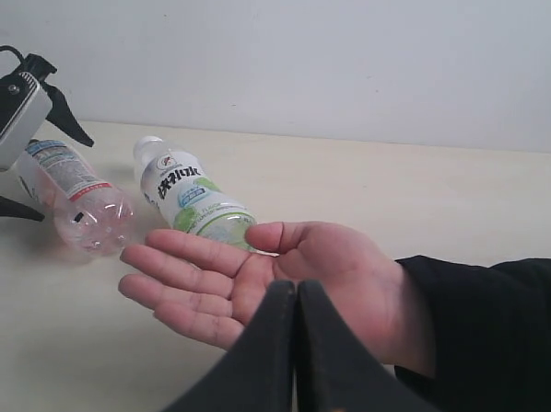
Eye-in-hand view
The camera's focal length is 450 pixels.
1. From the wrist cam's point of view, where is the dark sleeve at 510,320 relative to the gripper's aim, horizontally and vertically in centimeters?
right: 10.5 centimeters / down: 6.4 centimeters
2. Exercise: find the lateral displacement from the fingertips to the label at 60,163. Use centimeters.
left: 21.2 centimeters
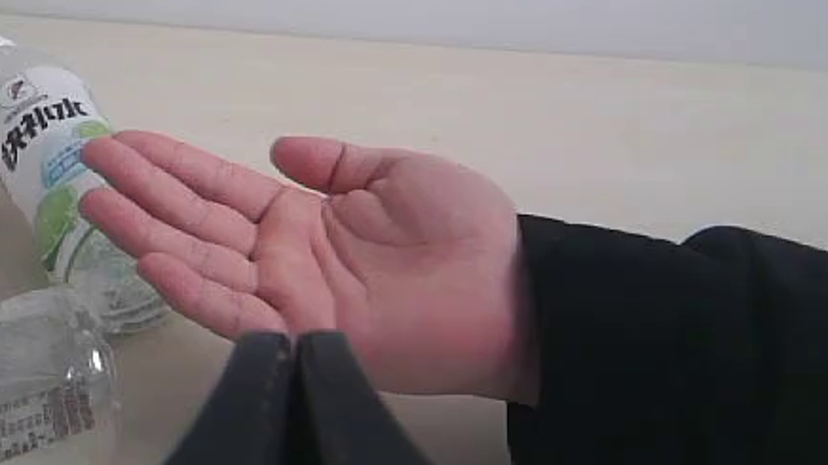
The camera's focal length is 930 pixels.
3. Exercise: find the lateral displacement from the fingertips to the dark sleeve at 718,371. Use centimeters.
right: 11.9 centimeters
